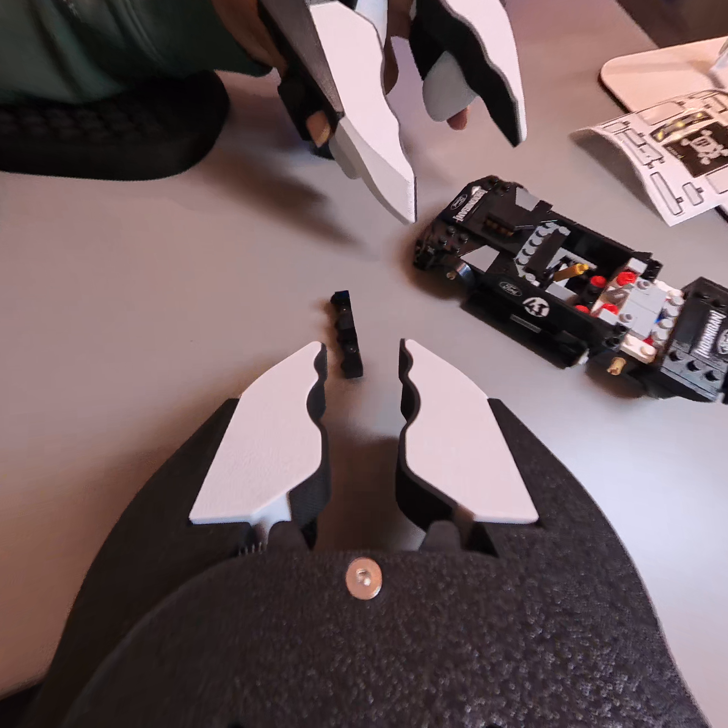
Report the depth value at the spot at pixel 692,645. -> ~123mm
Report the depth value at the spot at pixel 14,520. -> ~141mm
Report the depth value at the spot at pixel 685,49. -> ~268mm
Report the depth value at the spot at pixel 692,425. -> ~155mm
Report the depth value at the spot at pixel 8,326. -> ~177mm
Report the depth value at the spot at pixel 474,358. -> ~169mm
